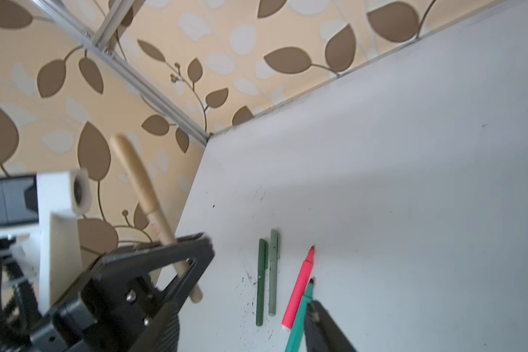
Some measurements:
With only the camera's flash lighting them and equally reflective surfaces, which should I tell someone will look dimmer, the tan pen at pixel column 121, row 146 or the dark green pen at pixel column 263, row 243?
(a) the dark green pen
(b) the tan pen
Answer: (a) the dark green pen
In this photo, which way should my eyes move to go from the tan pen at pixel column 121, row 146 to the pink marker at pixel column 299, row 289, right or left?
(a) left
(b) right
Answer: (b) right
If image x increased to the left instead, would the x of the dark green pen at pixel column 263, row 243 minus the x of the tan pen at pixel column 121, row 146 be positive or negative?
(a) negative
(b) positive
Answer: (a) negative
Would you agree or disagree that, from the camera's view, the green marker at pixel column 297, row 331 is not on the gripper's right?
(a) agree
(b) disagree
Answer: (b) disagree
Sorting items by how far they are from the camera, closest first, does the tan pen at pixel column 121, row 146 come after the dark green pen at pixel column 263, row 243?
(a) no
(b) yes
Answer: (a) no
